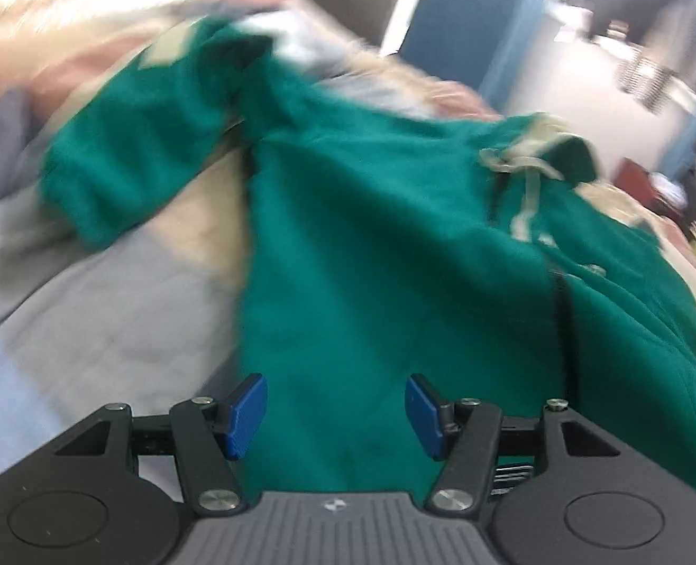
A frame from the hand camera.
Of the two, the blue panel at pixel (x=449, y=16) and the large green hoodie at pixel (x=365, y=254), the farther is the blue panel.
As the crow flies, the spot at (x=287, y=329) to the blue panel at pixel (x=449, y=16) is 142 cm.
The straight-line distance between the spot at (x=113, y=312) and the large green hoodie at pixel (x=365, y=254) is 21 cm.
